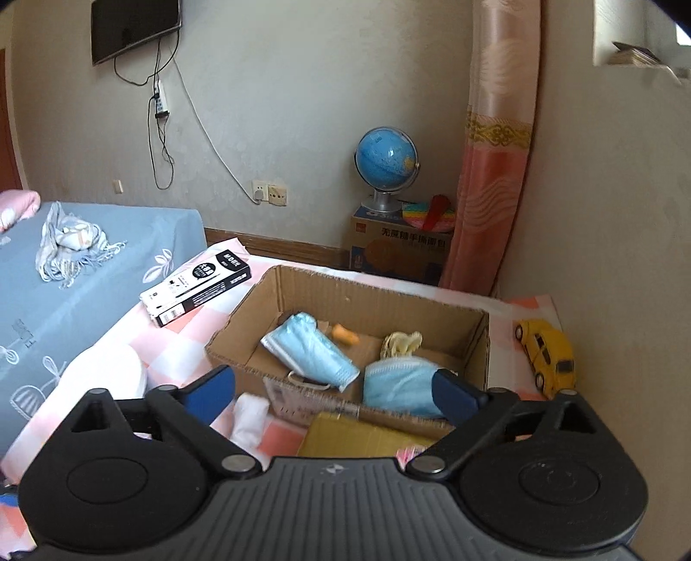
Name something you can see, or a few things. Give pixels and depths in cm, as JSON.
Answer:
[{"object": "yellow toy car", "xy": [546, 356], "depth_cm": 28.4}, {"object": "globe", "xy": [387, 166], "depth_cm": 91.7}, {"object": "cardboard box", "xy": [454, 313], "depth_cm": 29.5}]

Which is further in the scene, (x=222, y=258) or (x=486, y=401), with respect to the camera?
(x=222, y=258)

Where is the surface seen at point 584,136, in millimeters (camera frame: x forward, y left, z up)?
(316, -365, 233)

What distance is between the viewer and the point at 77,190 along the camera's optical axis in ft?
5.753

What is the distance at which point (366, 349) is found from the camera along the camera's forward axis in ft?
1.093

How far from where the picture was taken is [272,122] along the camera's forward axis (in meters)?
1.134

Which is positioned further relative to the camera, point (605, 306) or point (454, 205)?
point (454, 205)

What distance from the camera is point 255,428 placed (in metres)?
0.240

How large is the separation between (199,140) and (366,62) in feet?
2.705

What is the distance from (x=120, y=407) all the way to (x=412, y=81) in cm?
116.1

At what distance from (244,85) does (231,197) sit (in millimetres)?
540

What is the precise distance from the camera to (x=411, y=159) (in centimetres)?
91.3

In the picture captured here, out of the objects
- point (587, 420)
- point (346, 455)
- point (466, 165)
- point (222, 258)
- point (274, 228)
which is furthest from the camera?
point (274, 228)

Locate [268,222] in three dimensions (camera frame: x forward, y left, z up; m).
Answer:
(1.434, 0.301, 0.336)

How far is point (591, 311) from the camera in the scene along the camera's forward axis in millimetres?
286

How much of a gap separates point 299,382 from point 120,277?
63.0 centimetres

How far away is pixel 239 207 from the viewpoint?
1.435 m

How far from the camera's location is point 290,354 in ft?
0.949
